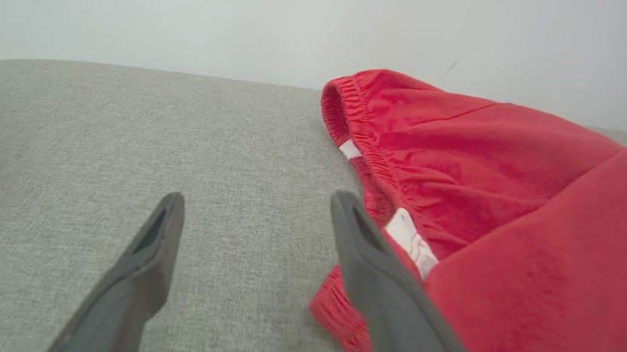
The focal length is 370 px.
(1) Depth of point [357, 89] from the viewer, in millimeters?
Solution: 264
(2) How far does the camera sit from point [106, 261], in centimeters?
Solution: 16.1
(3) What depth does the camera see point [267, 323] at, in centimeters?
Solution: 15.5
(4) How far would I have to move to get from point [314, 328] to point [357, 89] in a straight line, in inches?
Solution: 6.6
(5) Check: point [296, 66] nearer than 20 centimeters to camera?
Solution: no
